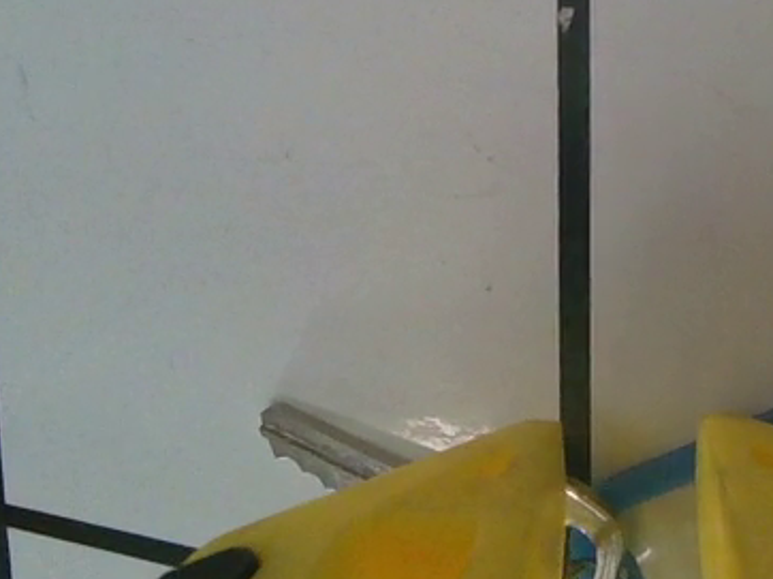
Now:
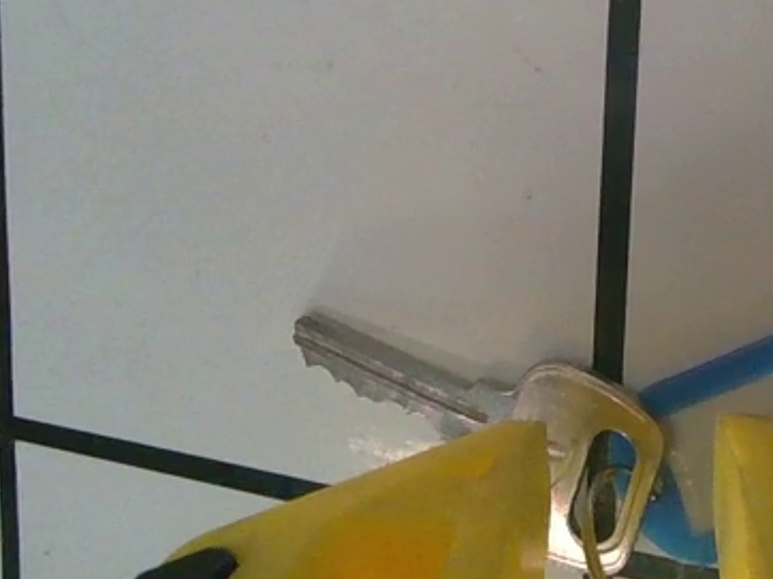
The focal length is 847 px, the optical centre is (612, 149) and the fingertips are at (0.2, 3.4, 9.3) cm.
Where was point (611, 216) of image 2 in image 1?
[571, 310]
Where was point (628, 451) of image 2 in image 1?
[590, 548]
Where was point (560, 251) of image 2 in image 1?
[520, 343]
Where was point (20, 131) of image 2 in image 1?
out of view
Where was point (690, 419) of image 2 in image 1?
[654, 508]
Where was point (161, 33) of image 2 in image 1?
[124, 125]
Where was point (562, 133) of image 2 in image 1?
[517, 223]
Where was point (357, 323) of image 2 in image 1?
[323, 414]
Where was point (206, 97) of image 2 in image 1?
[169, 188]
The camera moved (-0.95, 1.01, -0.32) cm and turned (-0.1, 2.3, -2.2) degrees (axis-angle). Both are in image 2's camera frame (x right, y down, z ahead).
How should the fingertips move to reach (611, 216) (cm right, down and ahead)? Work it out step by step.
In image 1: (571, 310)
Lens distortion: small
Without the rotation = (571, 310) rotated by (0.1, -2.3, 2.2) degrees = (531, 307)
Parallax in y = 307 − 216 = 91 px
Pixels from centre = 307 − 149 = 158 px
Depth = (focal length × move down − pixels from centre × move ahead) ÷ parallax = (847 × 1.01 − 158 × (-0.32)) ÷ 91 = (855.47 − (-50.56)) ÷ 91 = 906.03 ÷ 91 = 10.0 cm
Right of the camera = (x − centre x) × depth ÷ focal length = (611 − 612) × 10.0 ÷ 847 = 0.0 cm
Down from the camera = (y − centre y) × depth ÷ focal length = (216 − 149) × 10.0 ÷ 847 = 0.8 cm
From the fingertips = (right, down, depth) − fingertips = (0.0, 0.8, 10.0) − (0.2, 3.4, 9.3) = (-0.2, -2.6, 0.7) cm
Would closing now pinch that exact spot? no
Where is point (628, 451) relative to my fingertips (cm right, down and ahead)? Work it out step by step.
In image 1: (590, 548)
Lens distortion: small
Without the rotation = (590, 548) rotated by (0.1, -2.3, 2.2) degrees = (541, 545)
Parallax in y = 545 − 451 = 94 px
Pixels from centre = 545 − 149 = 396 px
Depth = (focal length × move down − pixels from centre × move ahead) ÷ parallax = (847 × 1.01 − 396 × (-0.32)) ÷ 94 = (855.47 − (-126.72)) ÷ 94 = 982.19 ÷ 94 = 10.4 cm
Right of the camera = (x − centre x) × depth ÷ focal length = (628 − 612) × 10.4 ÷ 847 = 0.2 cm
Down from the camera = (y − centre y) × depth ÷ focal length = (451 − 149) × 10.4 ÷ 847 = 3.7 cm
From the fingertips = (right, down, depth) − fingertips = (0.2, 3.7, 10.4) − (0.2, 3.4, 9.3) = (0.0, 0.3, 1.1) cm
Would closing now pinch that exact spot? maybe
